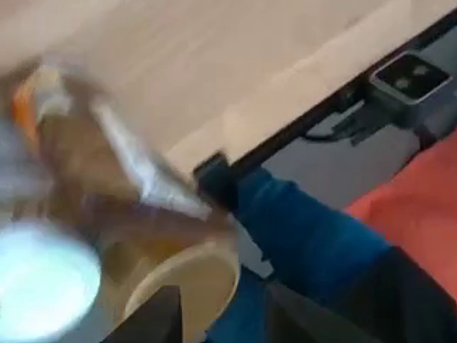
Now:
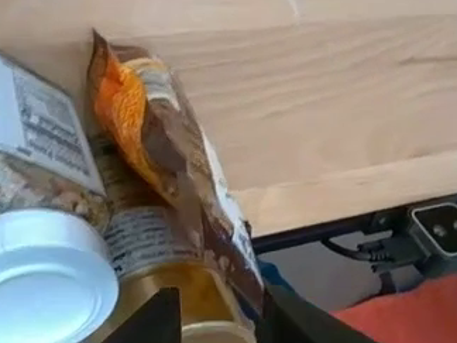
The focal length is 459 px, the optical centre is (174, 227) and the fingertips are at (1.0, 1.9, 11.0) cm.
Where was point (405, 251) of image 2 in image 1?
[376, 115]
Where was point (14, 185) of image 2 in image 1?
out of view
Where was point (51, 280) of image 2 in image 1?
[40, 273]
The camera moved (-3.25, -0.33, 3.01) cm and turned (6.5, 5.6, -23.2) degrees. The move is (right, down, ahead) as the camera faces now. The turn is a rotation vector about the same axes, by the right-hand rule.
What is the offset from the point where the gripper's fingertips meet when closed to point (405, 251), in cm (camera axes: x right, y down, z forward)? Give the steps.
Match in image 1: (376, 115)
Lens distortion: small
Corrected for the turn = (376, 115) rotated by (-6.5, -5.6, 23.2) degrees = (340, 246)
Disparity in x = 340 - 405 = -65 px
Pixels from centre = 340 - 174 = 166 px
Depth = (focal length × move right - pixels from centre × move ahead) / disparity = (459 × (-3.25) - 166 × 3.01) / (-65) = (-1491.75 - 499.66) / (-65) = -1991.41 / (-65) = 30.6 cm
Right of the camera = (x - centre x) × depth / focal length = (405 - 174) × 30.6 / 459 = 15.4 cm
Down from the camera = (y - centre y) × depth / focal length = (251 - 227) × 30.6 / 459 = 1.6 cm
Offset = (right, down, depth) - fingertips = (15.4, 1.6, 30.6) - (1.0, 1.9, 11.0) = (14.4, -0.3, 19.6) cm
Would closing now pinch that exact spot? no
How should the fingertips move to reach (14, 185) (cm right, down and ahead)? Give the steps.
Match in image 1: out of view, so can't triangulate
Depth ≈ 11.4 cm
Right of the camera = (x - centre x) × depth / focal length = (14 - 174) × 11.4 / 459 = -4.0 cm
Down from the camera = (y - centre y) × depth / focal length = (185 - 227) × 11.4 / 459 = -1.0 cm
Offset = (right, down, depth) - fingertips = (-4.0, -1.0, 11.4) - (1.0, 1.9, 11.0) = (-5.0, -2.9, 0.4) cm
Would closing now pinch that exact spot? no
